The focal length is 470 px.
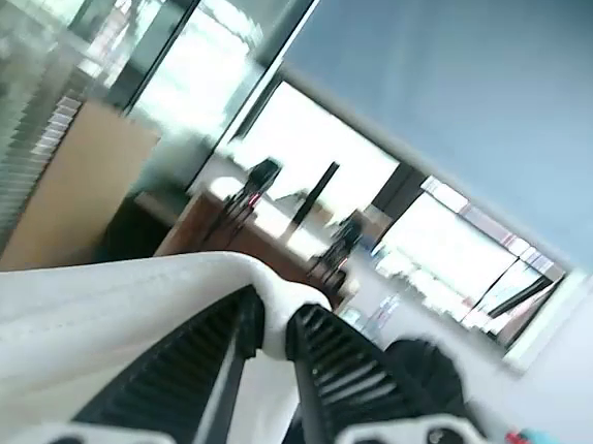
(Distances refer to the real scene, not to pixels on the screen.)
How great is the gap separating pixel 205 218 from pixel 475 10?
1.893 meters

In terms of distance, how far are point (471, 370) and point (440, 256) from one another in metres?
0.595

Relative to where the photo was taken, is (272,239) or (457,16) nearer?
(272,239)

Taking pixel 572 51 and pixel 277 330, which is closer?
pixel 277 330

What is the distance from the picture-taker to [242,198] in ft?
5.218

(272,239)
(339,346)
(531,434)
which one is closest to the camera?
(339,346)

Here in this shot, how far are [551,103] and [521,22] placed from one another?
1.487 feet

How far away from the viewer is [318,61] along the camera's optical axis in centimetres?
260.7

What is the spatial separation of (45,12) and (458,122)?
197.5 cm

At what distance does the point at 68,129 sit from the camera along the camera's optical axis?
1.324 metres

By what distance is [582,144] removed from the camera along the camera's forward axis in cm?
240.8

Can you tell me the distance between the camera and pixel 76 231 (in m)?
1.571

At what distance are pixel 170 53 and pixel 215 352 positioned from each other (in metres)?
1.905

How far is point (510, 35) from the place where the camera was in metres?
2.481

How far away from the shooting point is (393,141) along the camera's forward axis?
254.7 centimetres

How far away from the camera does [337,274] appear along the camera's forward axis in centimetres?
154.6

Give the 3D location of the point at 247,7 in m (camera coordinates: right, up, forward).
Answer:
(-0.216, 0.941, 2.064)

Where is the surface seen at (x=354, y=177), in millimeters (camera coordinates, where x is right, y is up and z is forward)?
(321, 247, 2587)

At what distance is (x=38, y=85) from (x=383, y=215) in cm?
180.3

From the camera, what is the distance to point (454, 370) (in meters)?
2.166

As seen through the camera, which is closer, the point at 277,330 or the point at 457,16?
the point at 277,330

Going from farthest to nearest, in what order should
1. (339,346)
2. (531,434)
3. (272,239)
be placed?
(531,434), (272,239), (339,346)

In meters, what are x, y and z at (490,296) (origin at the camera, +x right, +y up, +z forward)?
(1.008, -0.390, 2.480)
